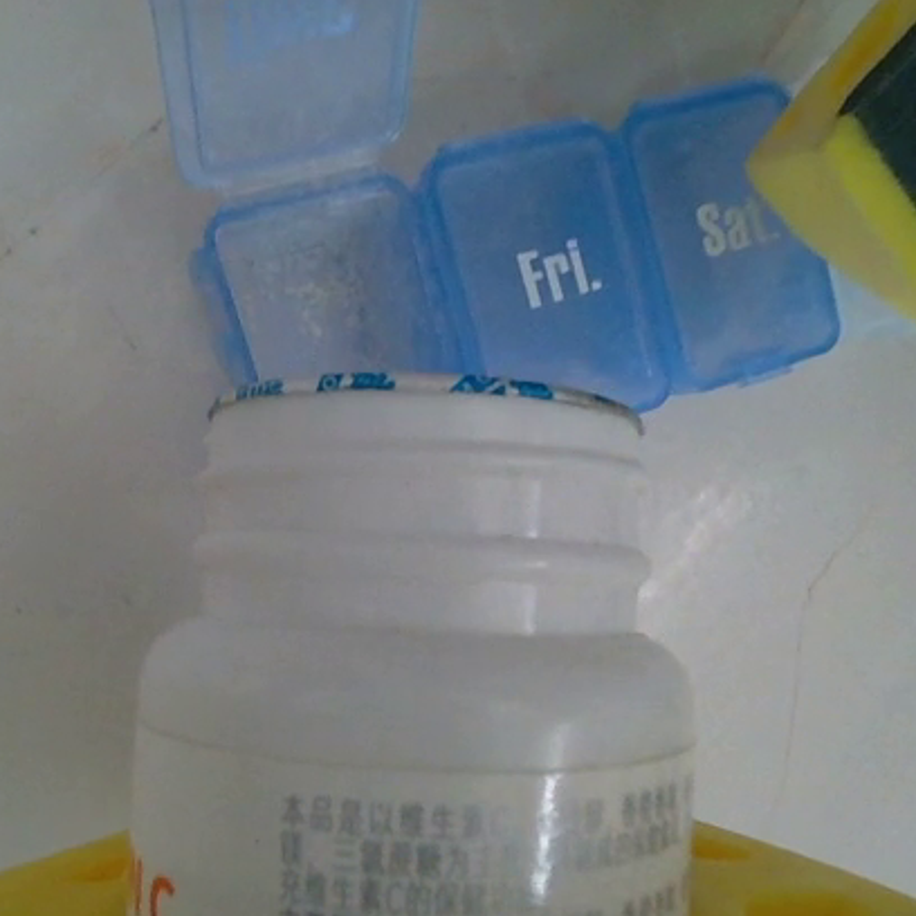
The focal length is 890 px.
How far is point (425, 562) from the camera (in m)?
0.056
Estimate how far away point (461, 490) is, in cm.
5.7
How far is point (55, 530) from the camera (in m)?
0.121
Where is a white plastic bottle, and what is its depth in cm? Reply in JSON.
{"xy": [414, 782], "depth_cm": 5.2}
